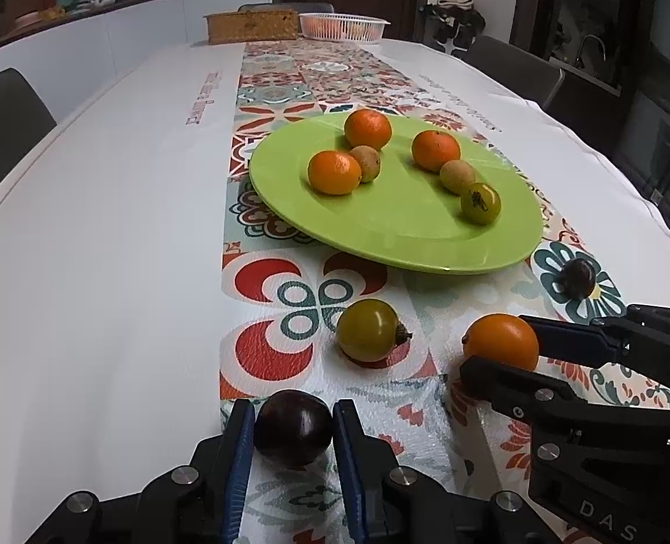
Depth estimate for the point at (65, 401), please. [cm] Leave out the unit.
12.6
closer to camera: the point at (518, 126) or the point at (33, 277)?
point at (33, 277)
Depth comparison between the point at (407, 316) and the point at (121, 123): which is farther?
point at (121, 123)
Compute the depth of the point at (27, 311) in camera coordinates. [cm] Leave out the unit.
16.0
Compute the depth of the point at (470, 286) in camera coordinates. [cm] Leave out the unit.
20.3
